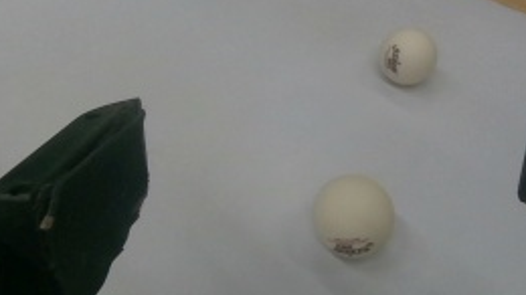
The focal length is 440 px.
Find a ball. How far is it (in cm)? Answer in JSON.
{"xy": [353, 211], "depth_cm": 20.5}
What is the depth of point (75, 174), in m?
0.066
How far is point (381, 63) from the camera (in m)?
0.311
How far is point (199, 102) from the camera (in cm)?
29.6
